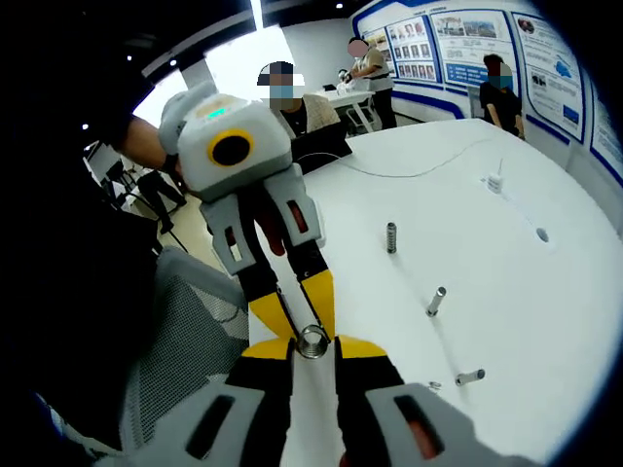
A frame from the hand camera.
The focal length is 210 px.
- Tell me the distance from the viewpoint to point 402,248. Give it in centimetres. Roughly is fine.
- 32 cm
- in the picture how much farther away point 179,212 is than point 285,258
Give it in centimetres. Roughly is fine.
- 238 cm
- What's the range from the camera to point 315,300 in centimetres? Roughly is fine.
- 13 cm
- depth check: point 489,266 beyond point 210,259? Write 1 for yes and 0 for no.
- 0
